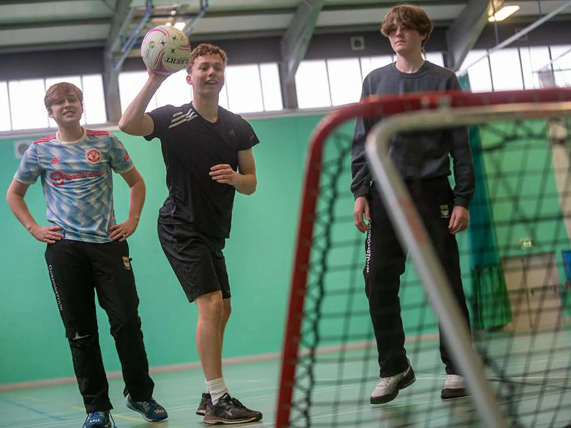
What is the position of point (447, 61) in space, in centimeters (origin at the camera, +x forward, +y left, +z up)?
(1212, -245, 232)

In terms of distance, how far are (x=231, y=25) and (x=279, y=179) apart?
2.46 metres

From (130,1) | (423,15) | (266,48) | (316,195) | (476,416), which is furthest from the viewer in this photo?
(266,48)

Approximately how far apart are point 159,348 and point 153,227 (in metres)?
1.52

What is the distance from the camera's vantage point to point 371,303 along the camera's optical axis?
344 centimetres

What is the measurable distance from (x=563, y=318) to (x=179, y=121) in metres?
5.42

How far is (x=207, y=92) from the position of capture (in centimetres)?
387

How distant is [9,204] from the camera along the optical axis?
409cm

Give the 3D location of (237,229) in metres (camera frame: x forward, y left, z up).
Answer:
(10.31, 0.62, -0.20)

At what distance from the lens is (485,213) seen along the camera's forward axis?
9860mm

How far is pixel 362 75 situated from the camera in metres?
11.8

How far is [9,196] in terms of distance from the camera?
408cm

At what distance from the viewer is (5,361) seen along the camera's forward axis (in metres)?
9.63

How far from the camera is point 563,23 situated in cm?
1216

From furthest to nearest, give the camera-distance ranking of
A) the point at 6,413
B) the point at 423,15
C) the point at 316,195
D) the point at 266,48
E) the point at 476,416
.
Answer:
the point at 266,48 → the point at 6,413 → the point at 423,15 → the point at 476,416 → the point at 316,195

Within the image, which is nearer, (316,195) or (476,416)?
(316,195)

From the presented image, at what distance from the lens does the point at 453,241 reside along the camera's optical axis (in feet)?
11.3

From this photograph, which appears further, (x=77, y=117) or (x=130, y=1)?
(x=130, y=1)

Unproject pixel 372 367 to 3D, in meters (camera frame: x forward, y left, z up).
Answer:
(6.33, -0.69, -1.22)

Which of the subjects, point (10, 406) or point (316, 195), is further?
point (10, 406)

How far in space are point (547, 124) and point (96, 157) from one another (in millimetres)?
2380

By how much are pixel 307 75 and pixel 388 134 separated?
10.2m

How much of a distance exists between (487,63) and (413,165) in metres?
8.77
